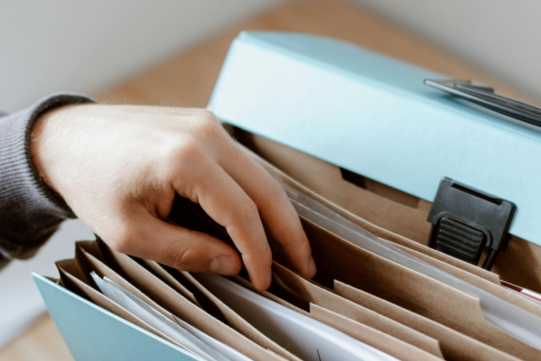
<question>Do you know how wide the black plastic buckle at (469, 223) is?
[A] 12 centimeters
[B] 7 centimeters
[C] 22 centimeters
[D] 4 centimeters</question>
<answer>[D] 4 centimeters</answer>
